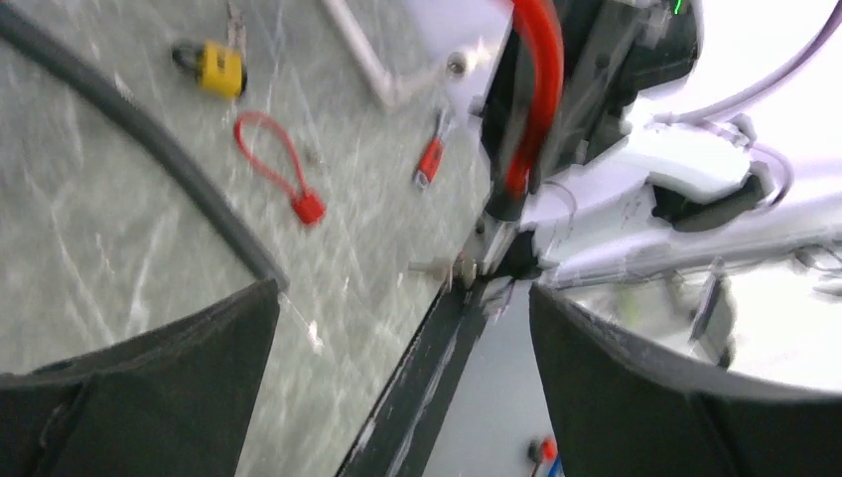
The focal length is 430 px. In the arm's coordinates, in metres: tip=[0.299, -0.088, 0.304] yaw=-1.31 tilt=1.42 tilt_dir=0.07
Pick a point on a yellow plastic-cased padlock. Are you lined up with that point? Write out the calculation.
Yellow plastic-cased padlock: at (220, 69)
Going straight down, the gripper lands at: (103, 367)
Offset right in the image ≈ 0.009 m
Offset up in the image ≈ 0.286 m
Image right, in the arm's axes = (cos(yaw), sin(yaw)) = (cos(-1.31), sin(-1.31)) = (0.258, -0.966)
Image up, in the arm's axes = (-sin(yaw), cos(yaw)) = (0.966, 0.258)
Move = offset right * image right + offset up * image up = 0.009 * (0.258, -0.966) + 0.286 * (0.966, 0.258) = (0.279, 0.065) m
Goal = tip + move = (0.299, -0.088) + (0.279, 0.065) = (0.578, -0.023) m
Distance to move = sqrt(0.279^2 + 0.065^2) = 0.286 m
Lined up (within 0.02 m)? 0.286 >= 0.02, so no
